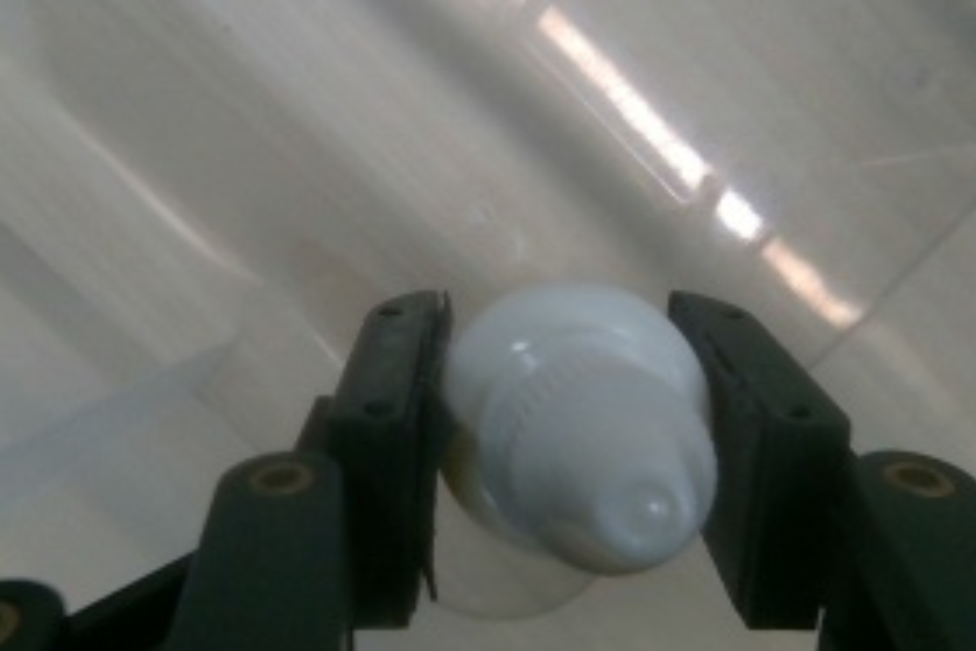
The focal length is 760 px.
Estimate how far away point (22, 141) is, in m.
0.15
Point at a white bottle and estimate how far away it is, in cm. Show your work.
Location: (578, 393)
Opposite edges: (468, 433), (706, 423)
Size in the image = √((706 - 468)² + (433 - 423)²) = 238 px
Physical size ≈ 2.5 cm
Depth = focal length × physical size / size in the image = 760 × 2.5 / 238 = 8.0 cm
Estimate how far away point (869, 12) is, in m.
0.15
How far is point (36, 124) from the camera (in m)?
0.15
